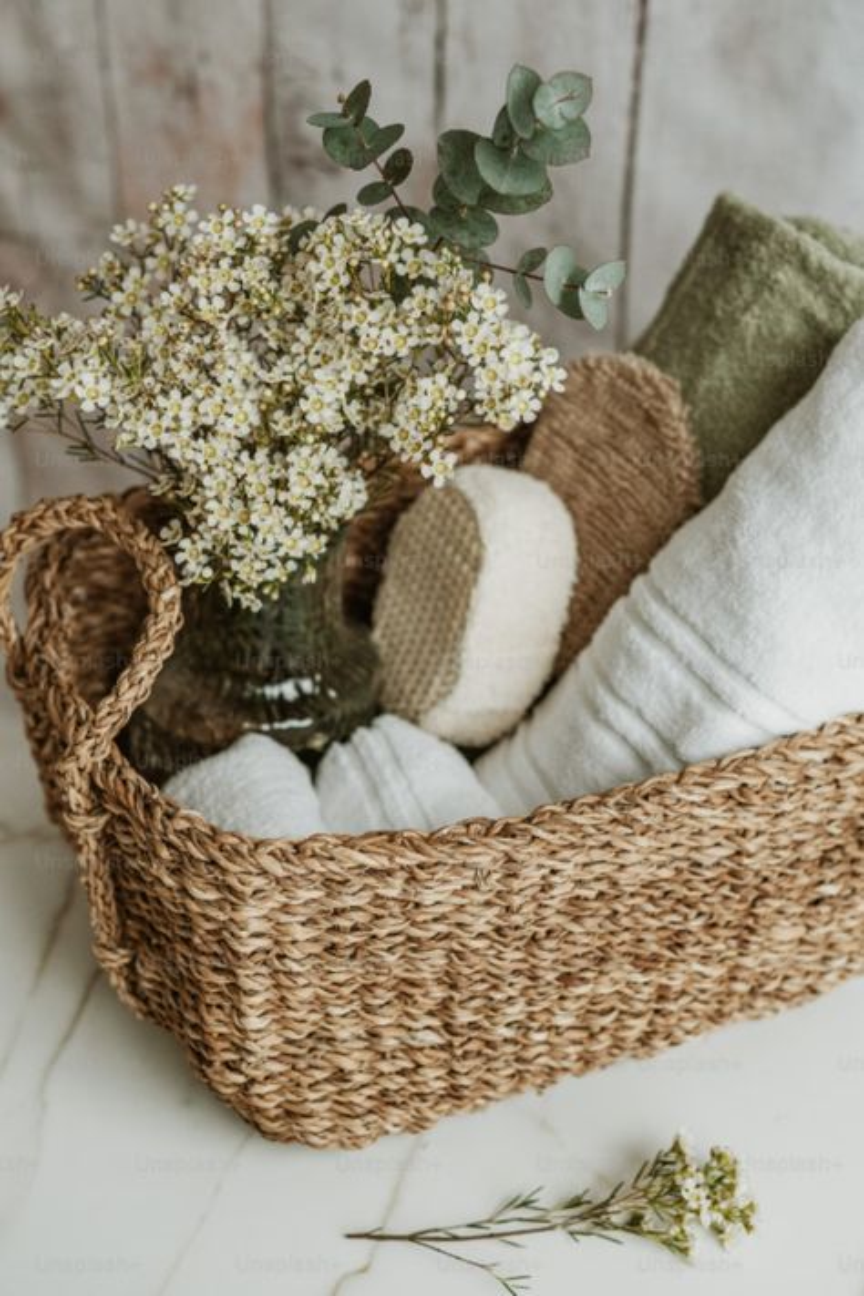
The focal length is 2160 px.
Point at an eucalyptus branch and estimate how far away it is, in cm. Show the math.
Location: (487, 181)
Edges: (312, 115), (622, 261)
Size in the image = √((622 − 312)² + (261 − 115)²) = 343 px
Real size ≈ 14.8 cm
Distance = focal length × real size ÷ size in the image = 2160 × 14.8 ÷ 343 = 93.2 cm
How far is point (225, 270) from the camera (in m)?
0.954
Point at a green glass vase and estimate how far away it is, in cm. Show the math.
Location: (259, 675)
Edges: (124, 740), (365, 626)
Size in the image = √((365 − 124)² + (740 − 626)²) = 267 px
Real size ≈ 13.4 cm
Distance = focal length × real size ÷ size in the image = 2160 × 13.4 ÷ 267 = 108.4 cm
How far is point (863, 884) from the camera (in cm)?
105.4
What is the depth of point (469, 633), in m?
1.114
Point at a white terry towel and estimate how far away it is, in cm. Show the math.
Location: (398, 781)
Edges: (318, 775), (493, 799)
Size in the image = √((493 − 318)² + (799 − 775)²) = 177 px
Real size ≈ 8.6 cm
Distance = focal length × real size ÷ size in the image = 2160 × 8.6 ÷ 177 = 104.9 cm
